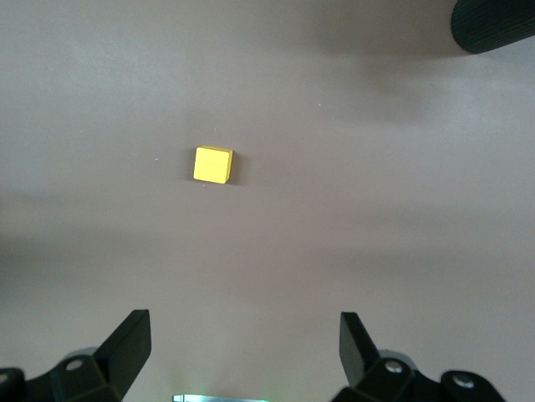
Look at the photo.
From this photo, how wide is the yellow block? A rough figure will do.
Maybe 2 inches.
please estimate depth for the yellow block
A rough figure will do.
Somewhere near 19 inches.
